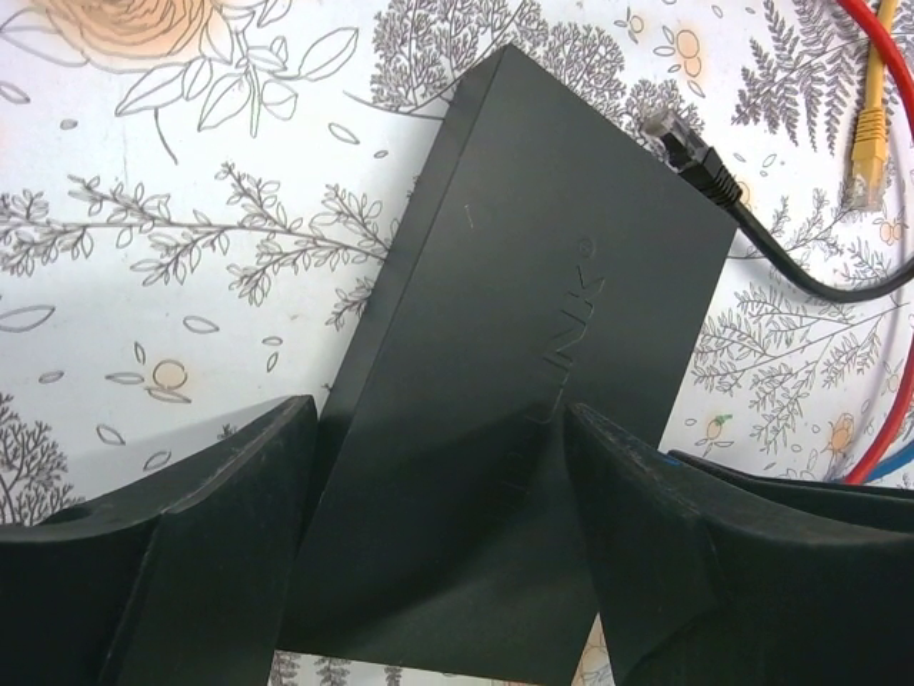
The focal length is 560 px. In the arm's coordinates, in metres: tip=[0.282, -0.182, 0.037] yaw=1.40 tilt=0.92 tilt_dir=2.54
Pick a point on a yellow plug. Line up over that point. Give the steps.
Yellow plug: pixel (864, 142)
Going straight down, the gripper lands at: (440, 415)
Gap right in the image ≈ 0.207 m
Gap up in the image ≈ 0.102 m
Image right, in the arm's axes = (cos(yaw), sin(yaw)) = (cos(1.40), sin(1.40)) = (0.170, 0.985)
Image up, in the arm's axes = (-sin(yaw), cos(yaw)) = (-0.985, 0.170)
Move = gap right · image right + gap up · image up = 0.207 · (0.170, 0.985) + 0.102 · (-0.985, 0.170) = (-0.065, 0.221) m
New position = tip + move = (0.282, -0.182) + (-0.065, 0.221) = (0.217, 0.039) m
Distance to move = √((-0.065)² + 0.221²) = 0.230 m
Lined up before moving (within 0.02 m)? 0.230 ≥ 0.02, so no
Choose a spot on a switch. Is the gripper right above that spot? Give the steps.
Switch: pixel (530, 370)
Going straight down, the gripper lands at: (440, 415)
Gap right in the image ≈ 0.022 m
Gap up in the image ≈ 0.012 m
Image right, in the arm's axes = (cos(yaw), sin(yaw)) = (cos(1.40), sin(1.40)) = (0.170, 0.985)
Image up, in the arm's axes = (-sin(yaw), cos(yaw)) = (-0.985, 0.170)
Move = gap right · image right + gap up · image up = 0.022 · (0.170, 0.985) + 0.012 · (-0.985, 0.170) = (-0.008, 0.024) m
New position = tip + move = (0.282, -0.182) + (-0.008, 0.024) = (0.274, -0.158) m
Distance to move = √((-0.008)² + 0.024²) = 0.025 m
Lined up (within 0.02 m)? 0.025 ≥ 0.02, so no
